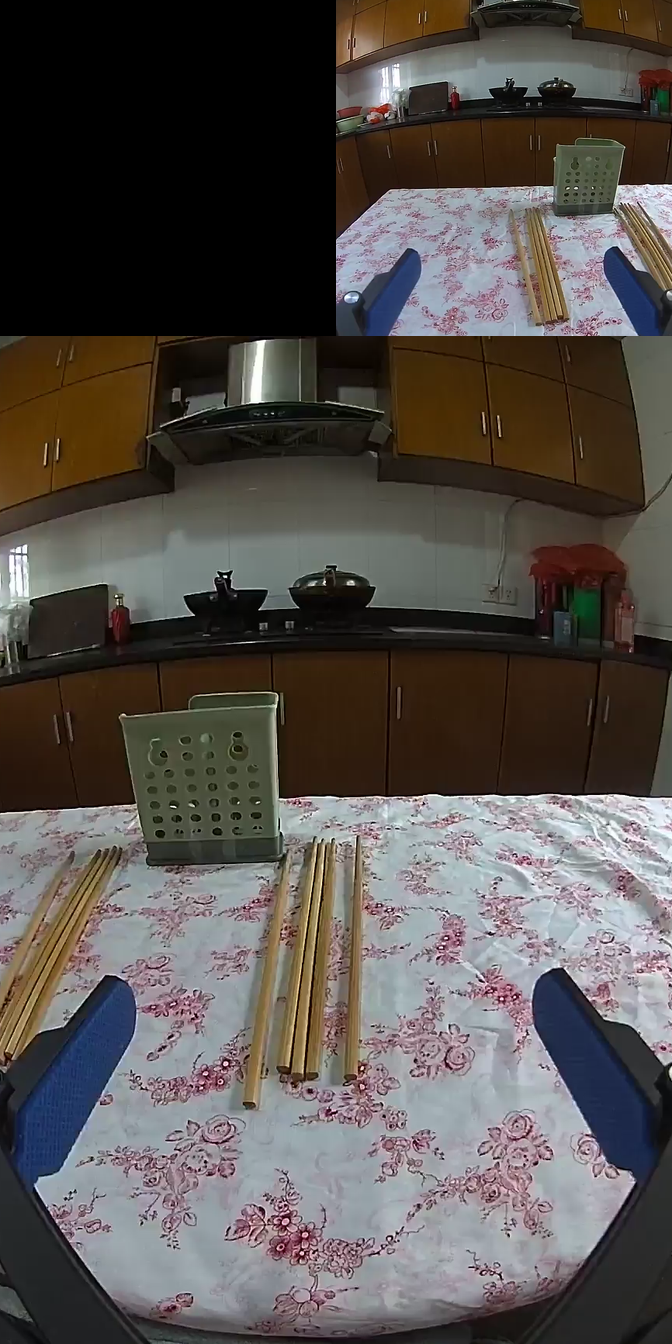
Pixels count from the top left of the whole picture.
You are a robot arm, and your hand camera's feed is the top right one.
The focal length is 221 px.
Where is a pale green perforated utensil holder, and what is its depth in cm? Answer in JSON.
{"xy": [588, 178], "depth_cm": 40.8}
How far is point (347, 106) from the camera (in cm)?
195.5
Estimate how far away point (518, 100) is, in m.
1.71
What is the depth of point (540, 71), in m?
1.88
